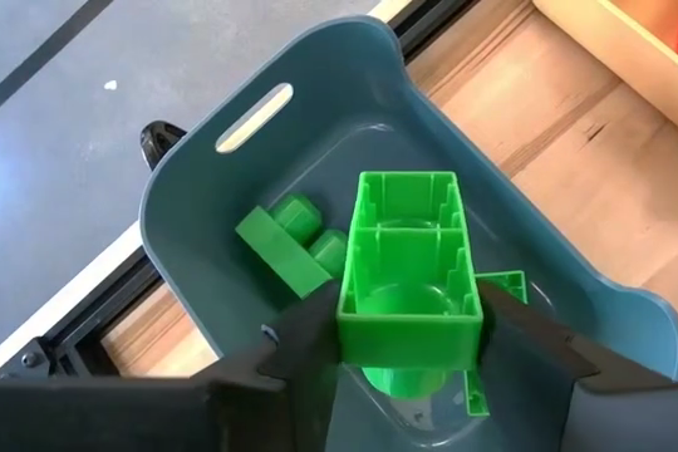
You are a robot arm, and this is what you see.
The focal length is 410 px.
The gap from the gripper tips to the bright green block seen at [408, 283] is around 0.6 cm.
